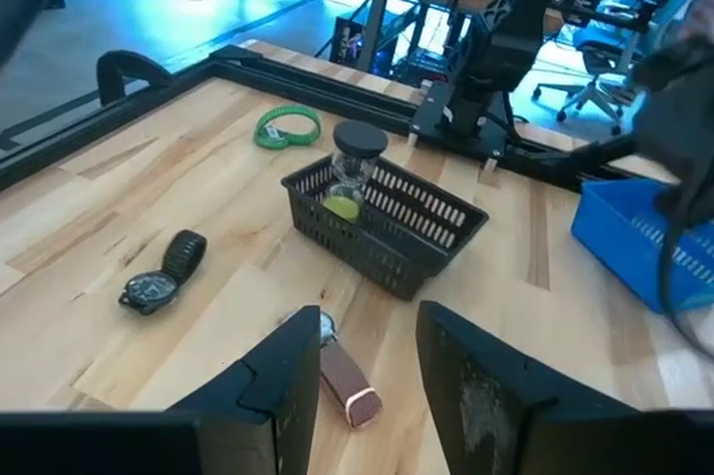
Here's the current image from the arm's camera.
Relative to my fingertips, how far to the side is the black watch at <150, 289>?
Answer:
Left by 5.6 inches
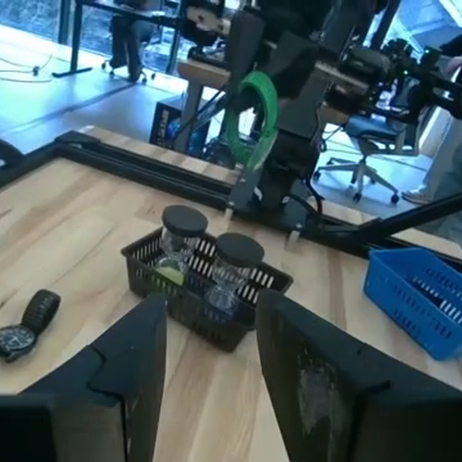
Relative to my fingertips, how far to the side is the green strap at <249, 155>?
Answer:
Right by 2.0 inches
